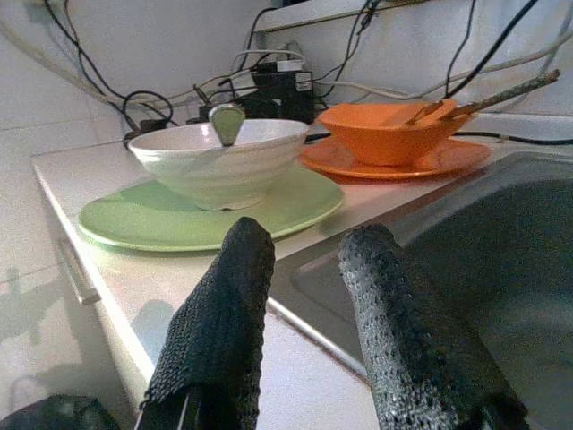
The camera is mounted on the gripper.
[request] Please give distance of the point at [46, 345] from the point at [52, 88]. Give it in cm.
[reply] 55.7 cm.
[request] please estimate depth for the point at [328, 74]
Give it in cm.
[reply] 73.9 cm.
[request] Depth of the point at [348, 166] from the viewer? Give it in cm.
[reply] 43.4 cm.
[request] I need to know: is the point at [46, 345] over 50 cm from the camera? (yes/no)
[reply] Yes.
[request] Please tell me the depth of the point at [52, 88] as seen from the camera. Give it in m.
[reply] 0.666 m.
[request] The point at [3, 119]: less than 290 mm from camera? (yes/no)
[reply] No.
